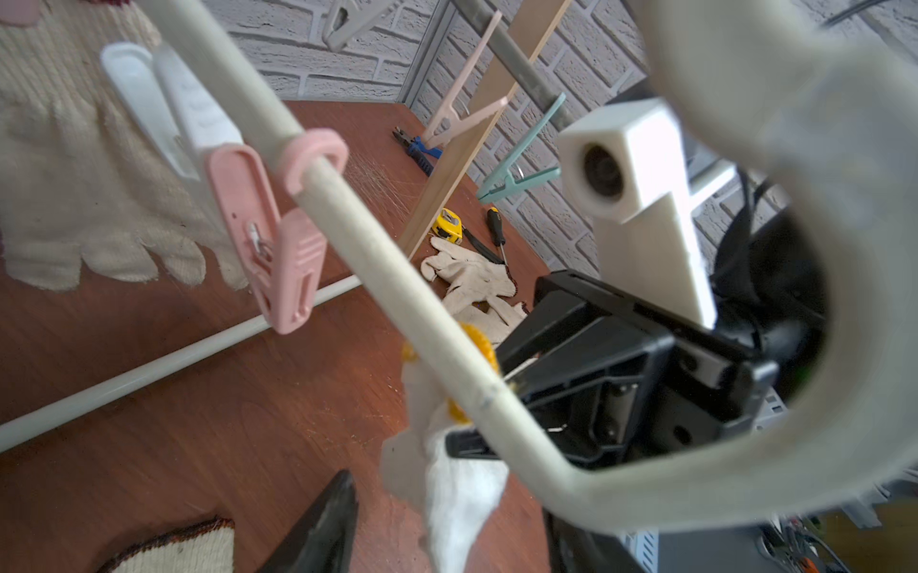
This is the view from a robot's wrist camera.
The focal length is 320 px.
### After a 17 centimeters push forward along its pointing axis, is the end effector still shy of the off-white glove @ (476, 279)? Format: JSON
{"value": true}

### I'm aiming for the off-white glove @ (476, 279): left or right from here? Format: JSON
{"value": "right"}

